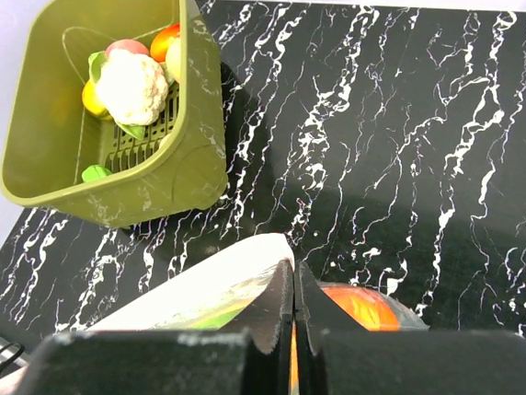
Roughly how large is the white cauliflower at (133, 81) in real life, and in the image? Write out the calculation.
Real size ≈ 11.4 cm
Edge pixels: (123, 124), (140, 54)
Apparent size = sqrt((140 - 123)^2 + (124 - 54)^2) = 72 px
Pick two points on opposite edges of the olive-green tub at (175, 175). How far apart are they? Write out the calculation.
Real size ≈ 29.0 cm
Edge pixels: (13, 112), (222, 112)
Apparent size = 222 - 13 = 209 px
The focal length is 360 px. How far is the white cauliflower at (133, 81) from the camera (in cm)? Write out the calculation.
Distance from the camera = focal length * real size / apparent size = 360 * 11.4 / 72 = 57.0 cm
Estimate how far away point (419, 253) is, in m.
0.452
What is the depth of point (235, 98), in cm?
62.2
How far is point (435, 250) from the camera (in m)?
0.448
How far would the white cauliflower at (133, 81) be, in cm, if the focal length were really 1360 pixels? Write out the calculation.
Distance from the camera = focal length * real size / apparent size = 1360 * 11.4 / 72 = 215.3 cm
